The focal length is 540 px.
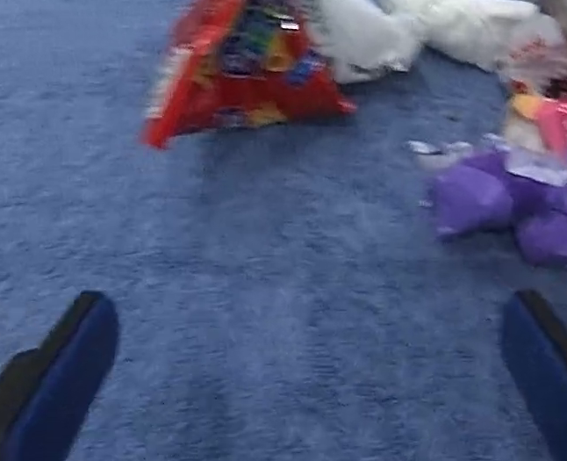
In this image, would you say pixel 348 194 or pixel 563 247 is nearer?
pixel 563 247

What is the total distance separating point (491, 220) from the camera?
0.17m

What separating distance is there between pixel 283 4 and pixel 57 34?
0.13 m

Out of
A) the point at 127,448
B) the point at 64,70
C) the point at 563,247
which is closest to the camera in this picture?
the point at 127,448

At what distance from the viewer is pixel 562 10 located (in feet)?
0.72

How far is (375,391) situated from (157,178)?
11.1 centimetres

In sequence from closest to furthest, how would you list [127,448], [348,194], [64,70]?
[127,448] → [348,194] → [64,70]

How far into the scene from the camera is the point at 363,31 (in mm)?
196

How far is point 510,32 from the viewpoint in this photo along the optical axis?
8.45 inches

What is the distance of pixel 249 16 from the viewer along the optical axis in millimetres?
182

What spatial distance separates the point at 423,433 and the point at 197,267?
0.303 feet

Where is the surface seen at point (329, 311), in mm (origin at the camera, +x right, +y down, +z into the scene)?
(15, 27, 177)

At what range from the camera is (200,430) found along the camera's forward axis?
15.6cm

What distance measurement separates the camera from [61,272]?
7.11 inches

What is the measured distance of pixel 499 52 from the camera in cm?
21.7

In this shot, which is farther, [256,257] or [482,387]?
[256,257]

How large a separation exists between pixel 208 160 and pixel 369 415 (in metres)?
0.11

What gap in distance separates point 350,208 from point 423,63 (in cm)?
8.9

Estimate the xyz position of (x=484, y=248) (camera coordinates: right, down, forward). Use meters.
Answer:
(0.073, 0.008, 0.189)

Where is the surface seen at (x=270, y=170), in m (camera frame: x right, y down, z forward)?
(-0.005, -0.023, 0.205)

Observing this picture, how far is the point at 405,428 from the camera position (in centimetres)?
15.7

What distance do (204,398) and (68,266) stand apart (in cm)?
6.7
